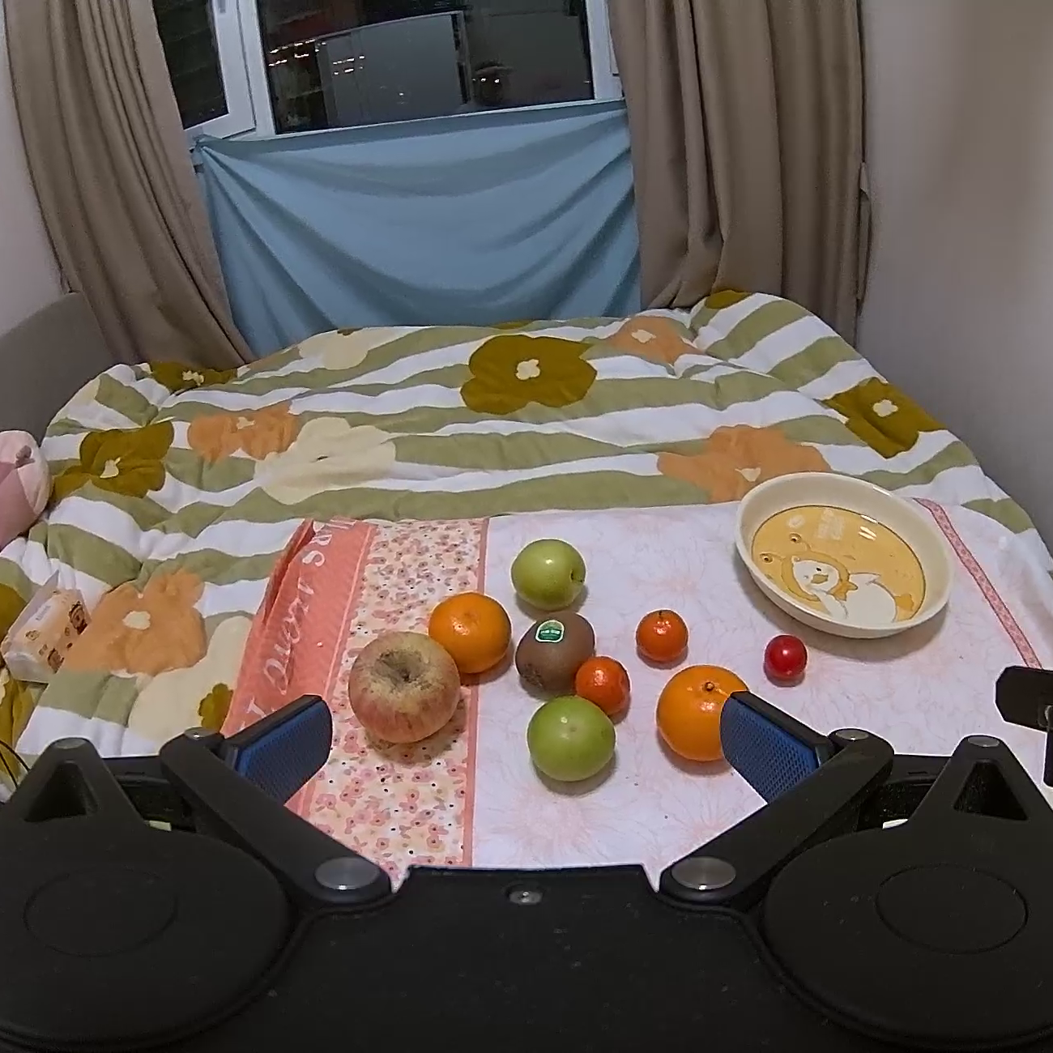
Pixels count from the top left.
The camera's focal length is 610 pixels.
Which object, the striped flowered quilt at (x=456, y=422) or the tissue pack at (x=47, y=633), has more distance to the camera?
The striped flowered quilt.
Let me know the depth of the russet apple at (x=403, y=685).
14.4 in.
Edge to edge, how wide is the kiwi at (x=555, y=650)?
1.7 in.
